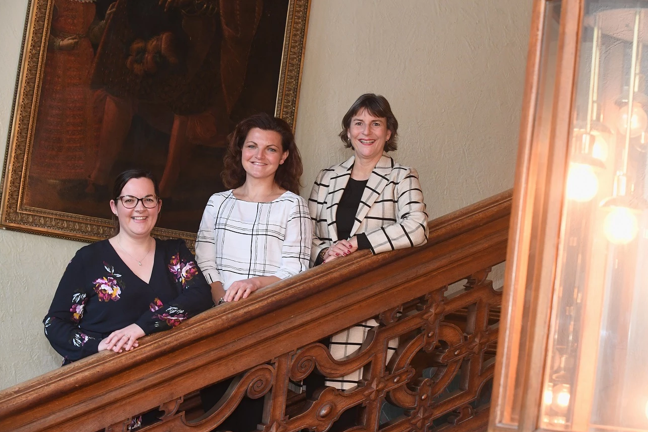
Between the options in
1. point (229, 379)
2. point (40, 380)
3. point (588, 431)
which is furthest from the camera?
point (229, 379)

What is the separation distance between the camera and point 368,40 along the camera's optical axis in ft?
16.8

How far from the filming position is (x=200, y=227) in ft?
12.3

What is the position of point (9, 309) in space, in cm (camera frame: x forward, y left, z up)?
(427, 167, -50)

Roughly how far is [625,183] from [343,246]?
1624 millimetres

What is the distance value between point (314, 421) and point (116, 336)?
32.6 inches

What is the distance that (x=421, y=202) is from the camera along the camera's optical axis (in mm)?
3663

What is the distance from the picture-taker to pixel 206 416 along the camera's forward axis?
9.65ft

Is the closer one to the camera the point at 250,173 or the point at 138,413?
the point at 138,413

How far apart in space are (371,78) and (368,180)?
4.79ft

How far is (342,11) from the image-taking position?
5106mm

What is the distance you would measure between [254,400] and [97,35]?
7.70ft

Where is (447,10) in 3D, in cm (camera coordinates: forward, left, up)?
(526, -81, 135)

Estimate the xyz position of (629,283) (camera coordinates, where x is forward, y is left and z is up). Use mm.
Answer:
(1998, -765, -168)

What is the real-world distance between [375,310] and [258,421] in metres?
0.65

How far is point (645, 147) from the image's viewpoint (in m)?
2.02

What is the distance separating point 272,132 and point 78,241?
136 centimetres

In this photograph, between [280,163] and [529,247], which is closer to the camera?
[529,247]

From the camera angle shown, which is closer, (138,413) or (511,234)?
(511,234)

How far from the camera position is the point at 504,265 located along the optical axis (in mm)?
5338

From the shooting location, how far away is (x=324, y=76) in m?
5.06

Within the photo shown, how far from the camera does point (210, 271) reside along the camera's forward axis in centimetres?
357

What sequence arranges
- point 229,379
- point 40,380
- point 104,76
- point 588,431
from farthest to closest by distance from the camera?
point 104,76
point 229,379
point 40,380
point 588,431
